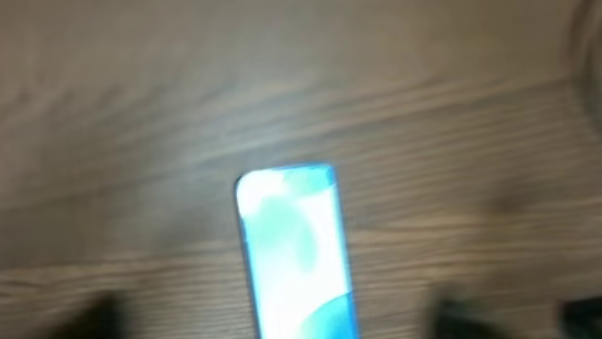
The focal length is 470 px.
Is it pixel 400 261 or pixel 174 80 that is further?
pixel 400 261

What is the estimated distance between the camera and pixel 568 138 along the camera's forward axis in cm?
44.2

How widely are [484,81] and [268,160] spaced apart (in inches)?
8.32

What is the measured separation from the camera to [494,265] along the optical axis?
1.345 ft

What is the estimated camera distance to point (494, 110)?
41.9 centimetres

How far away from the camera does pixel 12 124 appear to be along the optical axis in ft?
1.008

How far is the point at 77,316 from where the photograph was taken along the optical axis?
1.033 feet

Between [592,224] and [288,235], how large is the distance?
29.7 cm

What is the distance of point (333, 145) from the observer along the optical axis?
37.3 centimetres

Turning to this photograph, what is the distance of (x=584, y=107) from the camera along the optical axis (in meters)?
0.450

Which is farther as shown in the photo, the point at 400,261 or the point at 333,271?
the point at 400,261

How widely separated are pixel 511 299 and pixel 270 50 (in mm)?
298

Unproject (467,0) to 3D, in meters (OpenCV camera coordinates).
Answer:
(0.150, -0.154, 0.419)

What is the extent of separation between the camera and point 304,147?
0.366m

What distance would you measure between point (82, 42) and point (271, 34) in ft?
0.462

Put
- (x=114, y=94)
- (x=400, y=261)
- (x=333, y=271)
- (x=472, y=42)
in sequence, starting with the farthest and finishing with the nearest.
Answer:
(x=472, y=42) > (x=400, y=261) > (x=333, y=271) > (x=114, y=94)

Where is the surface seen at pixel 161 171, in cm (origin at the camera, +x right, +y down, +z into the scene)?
(-10.1, 0.1, 33.4)

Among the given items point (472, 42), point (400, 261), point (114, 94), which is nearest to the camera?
point (114, 94)

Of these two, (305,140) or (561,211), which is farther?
(561,211)

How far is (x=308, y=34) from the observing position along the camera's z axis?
14.68 inches

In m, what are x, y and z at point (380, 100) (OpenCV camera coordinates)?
(0.066, -0.058, 0.388)

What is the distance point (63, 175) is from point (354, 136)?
22.0 cm

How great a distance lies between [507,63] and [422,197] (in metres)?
0.152
